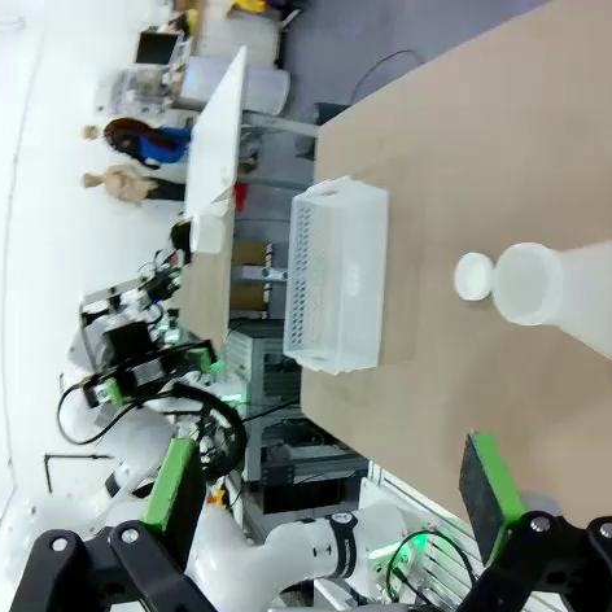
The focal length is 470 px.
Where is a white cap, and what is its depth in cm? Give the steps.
Pixel: (473, 271)
Edges: (473, 253), (473, 300)
Apparent span = 300 − 253 = 47 px
True span ≈ 5.3 cm
Depth = focal length × true span ÷ apparent span = 470 × 5.3 ÷ 47 = 53.0 cm
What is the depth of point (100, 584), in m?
0.087
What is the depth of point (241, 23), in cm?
339.6
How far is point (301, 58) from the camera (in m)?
3.482
